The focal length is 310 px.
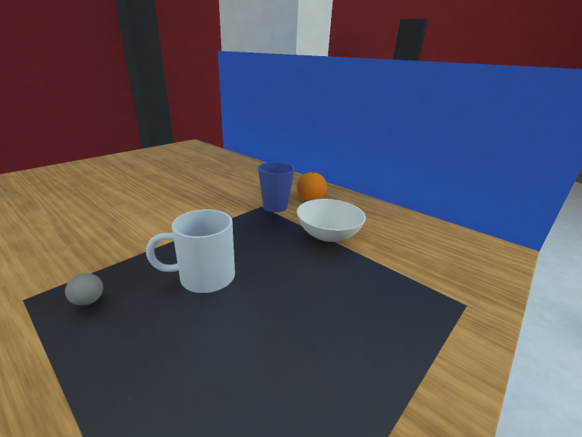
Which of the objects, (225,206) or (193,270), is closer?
(193,270)

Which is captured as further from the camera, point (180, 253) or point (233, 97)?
point (233, 97)

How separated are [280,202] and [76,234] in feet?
1.209

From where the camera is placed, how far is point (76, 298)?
0.370m

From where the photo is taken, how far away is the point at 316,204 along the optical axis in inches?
23.85

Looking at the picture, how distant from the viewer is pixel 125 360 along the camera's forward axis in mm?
325

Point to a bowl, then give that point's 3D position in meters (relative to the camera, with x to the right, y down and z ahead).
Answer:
[330,219], at (0.078, 0.002, 0.607)

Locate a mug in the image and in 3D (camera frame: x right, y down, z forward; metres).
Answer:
(201,253), at (-0.114, 0.045, 0.391)

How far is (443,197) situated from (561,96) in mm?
287

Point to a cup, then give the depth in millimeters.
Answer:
(276, 185), 607 millimeters

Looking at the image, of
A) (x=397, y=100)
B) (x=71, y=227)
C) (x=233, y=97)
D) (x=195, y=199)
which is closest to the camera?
(x=71, y=227)

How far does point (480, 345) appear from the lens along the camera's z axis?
1.192ft

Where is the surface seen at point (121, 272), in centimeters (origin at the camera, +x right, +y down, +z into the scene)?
(-24.9, 7.8, 45.2)

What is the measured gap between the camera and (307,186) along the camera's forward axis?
665 mm

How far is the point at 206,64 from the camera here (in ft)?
7.871

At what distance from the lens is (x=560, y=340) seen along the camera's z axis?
1.313m

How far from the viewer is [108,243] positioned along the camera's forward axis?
1.693ft

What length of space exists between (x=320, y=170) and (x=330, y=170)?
0.128 ft

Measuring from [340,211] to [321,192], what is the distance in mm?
86

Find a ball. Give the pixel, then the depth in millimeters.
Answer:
(84,289), 372 millimeters

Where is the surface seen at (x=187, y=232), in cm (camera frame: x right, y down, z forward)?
(-15.0, 2.0, 44.5)
